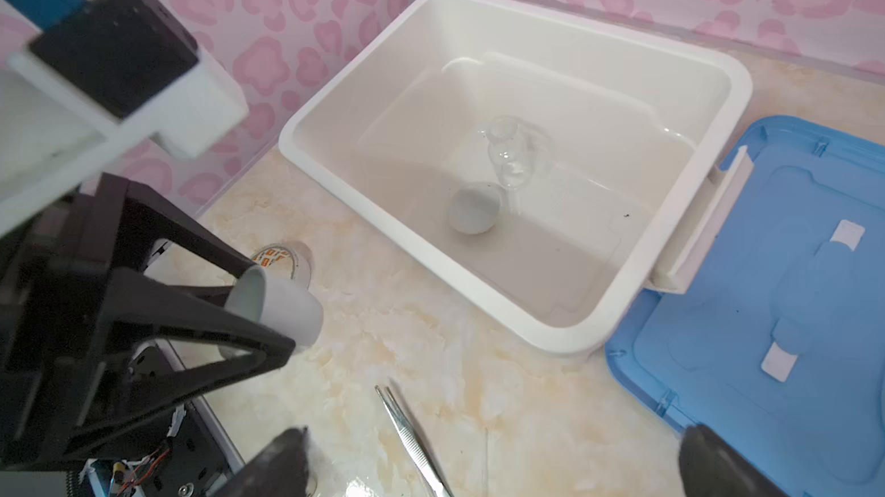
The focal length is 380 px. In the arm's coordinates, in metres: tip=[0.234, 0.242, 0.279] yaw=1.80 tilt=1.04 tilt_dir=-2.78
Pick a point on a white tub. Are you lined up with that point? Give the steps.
White tub: pixel (630, 102)
Where the gripper would land if lowered straight down: (564, 471)
Offset right in the picture ≈ 0.096 m
Offset up in the picture ≈ 0.262 m
Picture right, in the arm's axes = (cos(yaw), sin(yaw)) = (cos(1.80), sin(1.80)) = (-0.227, 0.974)
Picture up, in the arm's axes = (-sin(yaw), cos(yaw)) = (-0.974, -0.227)
Move = offset right · picture right + offset up · picture up = 0.096 · (-0.227, 0.974) + 0.262 · (-0.974, -0.227) = (-0.277, 0.034) m
Target = tip + move = (0.234, 0.242) + (-0.277, 0.034) = (-0.043, 0.276) m
Length of the move = √((-0.277)² + 0.034²) = 0.279 m
Lined up (within 0.02 m)? 0.279 ≥ 0.02, so no
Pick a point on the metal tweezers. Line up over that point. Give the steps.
Metal tweezers: pixel (406, 433)
Where the gripper would land if lowered straight down: (564, 471)
Offset right in the picture ≈ -0.145 m
Offset up in the picture ≈ 0.032 m
Picture right, in the arm's axes = (cos(yaw), sin(yaw)) = (cos(1.80), sin(1.80)) = (-0.227, 0.974)
Picture up, in the arm's axes = (-sin(yaw), cos(yaw)) = (-0.974, -0.227)
Move = offset right · picture right + offset up · picture up = -0.145 · (-0.227, 0.974) + 0.032 · (-0.974, -0.227) = (0.002, -0.148) m
Target = tip + move = (0.234, 0.242) + (0.002, -0.148) = (0.236, 0.094) m
Length of the move = √(0.002² + (-0.148)²) = 0.148 m
Already lined up (within 0.02 m)? 0.148 ≥ 0.02, so no
